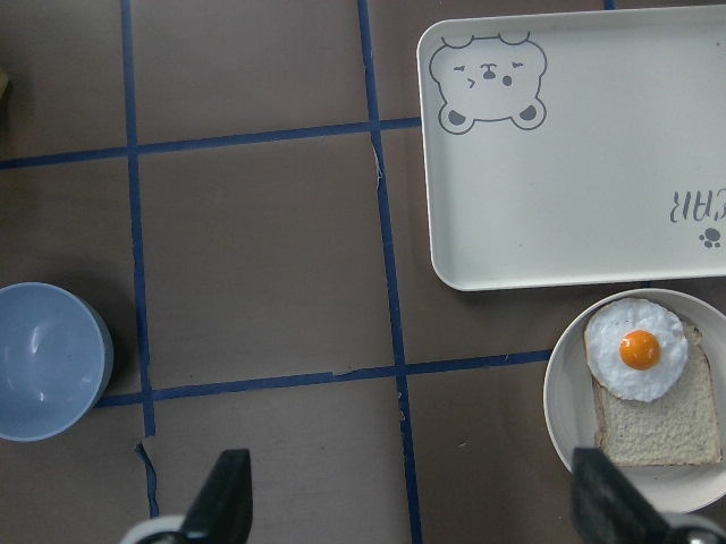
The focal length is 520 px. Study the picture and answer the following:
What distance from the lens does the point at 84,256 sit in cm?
51.1

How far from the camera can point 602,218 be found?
1.656ft

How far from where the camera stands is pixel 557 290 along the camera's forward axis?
500 millimetres

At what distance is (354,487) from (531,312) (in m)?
0.234

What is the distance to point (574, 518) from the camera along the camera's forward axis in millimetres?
144

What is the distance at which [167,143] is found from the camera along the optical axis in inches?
20.47

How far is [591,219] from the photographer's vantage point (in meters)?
0.505

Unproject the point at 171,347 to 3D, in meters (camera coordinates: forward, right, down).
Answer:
(0.502, -0.188, 0.073)

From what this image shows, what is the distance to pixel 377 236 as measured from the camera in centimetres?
50.8

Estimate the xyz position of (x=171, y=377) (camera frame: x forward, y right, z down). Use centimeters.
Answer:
(50.0, -18.7, 10.2)

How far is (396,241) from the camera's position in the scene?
50.7 centimetres

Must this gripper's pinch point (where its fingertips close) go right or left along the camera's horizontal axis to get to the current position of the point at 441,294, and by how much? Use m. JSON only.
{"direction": "right", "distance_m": 0.059}

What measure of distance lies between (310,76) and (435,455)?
38.6 cm

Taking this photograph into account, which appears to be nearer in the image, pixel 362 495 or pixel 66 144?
pixel 362 495

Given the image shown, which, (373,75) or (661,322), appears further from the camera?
(373,75)

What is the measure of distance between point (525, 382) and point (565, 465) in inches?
3.26

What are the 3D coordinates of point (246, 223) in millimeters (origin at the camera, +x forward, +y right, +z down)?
(511, -118, -46)

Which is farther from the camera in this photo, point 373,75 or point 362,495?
point 373,75

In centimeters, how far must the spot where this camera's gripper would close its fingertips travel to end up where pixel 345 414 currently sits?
34.3

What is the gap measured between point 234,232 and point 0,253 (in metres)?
0.231

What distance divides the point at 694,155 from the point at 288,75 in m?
0.406

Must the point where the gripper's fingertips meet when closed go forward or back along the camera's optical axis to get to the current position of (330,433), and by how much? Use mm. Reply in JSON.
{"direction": "forward", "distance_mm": 332}

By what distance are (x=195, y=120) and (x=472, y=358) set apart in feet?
1.171

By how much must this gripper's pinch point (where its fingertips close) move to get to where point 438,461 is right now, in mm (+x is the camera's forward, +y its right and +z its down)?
(328, 54, 119)

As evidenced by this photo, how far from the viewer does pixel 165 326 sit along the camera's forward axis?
1.653 feet
